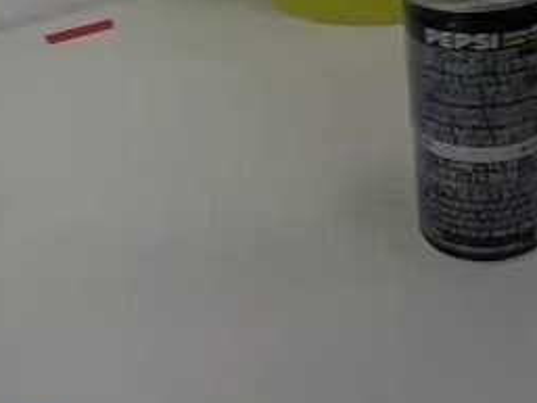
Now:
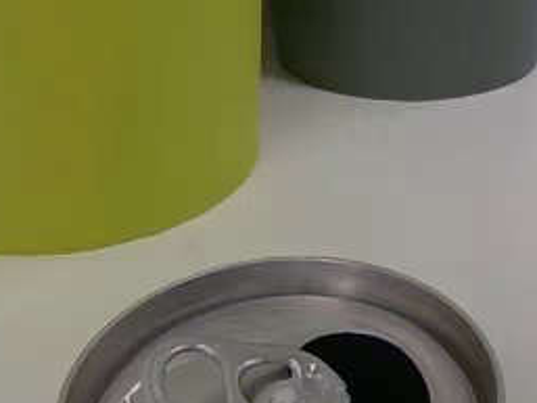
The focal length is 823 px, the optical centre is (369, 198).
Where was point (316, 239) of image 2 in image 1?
hidden
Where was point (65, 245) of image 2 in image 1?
[376, 19]
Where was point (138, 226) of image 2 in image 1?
hidden
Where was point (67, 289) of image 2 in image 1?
[376, 41]
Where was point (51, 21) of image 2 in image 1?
out of view
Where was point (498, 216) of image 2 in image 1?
out of view
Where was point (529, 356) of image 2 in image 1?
out of view
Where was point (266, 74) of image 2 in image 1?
out of view
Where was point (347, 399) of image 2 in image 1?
out of view
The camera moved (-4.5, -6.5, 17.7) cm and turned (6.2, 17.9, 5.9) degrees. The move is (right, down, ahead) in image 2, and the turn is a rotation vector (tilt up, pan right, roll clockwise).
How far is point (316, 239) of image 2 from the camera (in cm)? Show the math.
Same point in image 1: hidden, so can't triangulate
Depth by eye ≈ 32.0 cm
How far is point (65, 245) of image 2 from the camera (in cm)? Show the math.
Same point in image 1: (376, 19)
Lens distortion: small
With the camera's turn undone = (376, 19) rotated by (-6.2, -17.9, -5.9) degrees = (98, 118)
Parallax in y = 118 - 245 = -127 px
Pixels from centre = 118 - 198 = -80 px
Depth = (focal length × move down - pixels from centre × move ahead) / parallax = (823 × (-6.5) - (-80) × 17.7) / (-127) = (-5349.5 - (-1416)) / (-127) = -3933.5 / (-127) = 31.0 cm
